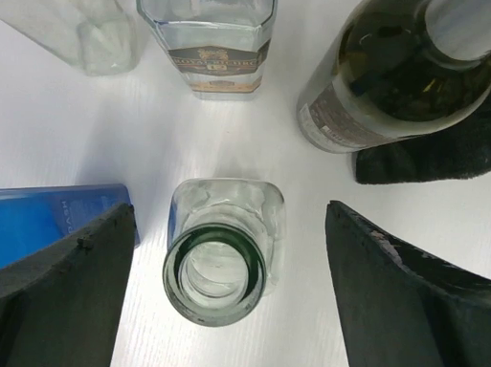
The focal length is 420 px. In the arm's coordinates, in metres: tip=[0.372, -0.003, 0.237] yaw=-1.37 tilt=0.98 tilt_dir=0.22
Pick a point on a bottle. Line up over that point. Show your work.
Bottle: at (404, 77)
Where the gripper would land: (229, 209)
Gap right in the picture ≈ 0.074 m
Gap up in the picture ≈ 0.054 m
Picture right, in the arm's axes = (cos(yaw), sin(yaw)) = (cos(-1.37), sin(-1.37)) = (0.199, -0.980)
Picture up, in the arm's axes = (-sin(yaw), cos(yaw)) = (0.980, 0.199)
Move = gap right × picture right + gap up × picture up = 0.074 × (0.199, -0.980) + 0.054 × (0.980, 0.199) = (0.068, -0.062) m
New position = tip + move = (0.372, -0.003) + (0.068, -0.062) = (0.440, -0.065) m
Length of the move = √(0.068² + (-0.062)²) = 0.092 m
Lined up before the move (within 0.02 m)? 0.092 ≥ 0.02, so no
